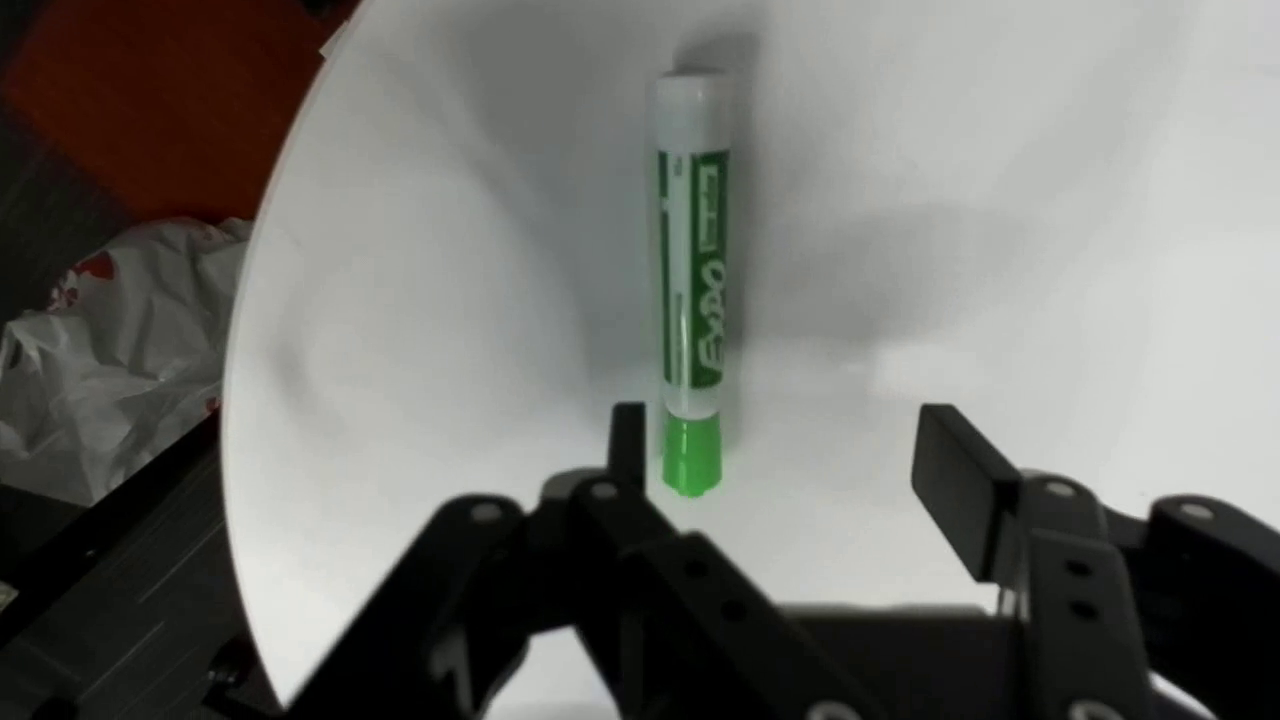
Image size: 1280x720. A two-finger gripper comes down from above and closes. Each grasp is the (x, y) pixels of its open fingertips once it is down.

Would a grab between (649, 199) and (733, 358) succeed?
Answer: No

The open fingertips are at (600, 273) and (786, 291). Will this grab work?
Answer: Yes

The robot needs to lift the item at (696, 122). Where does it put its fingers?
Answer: [[622, 301], [763, 302]]

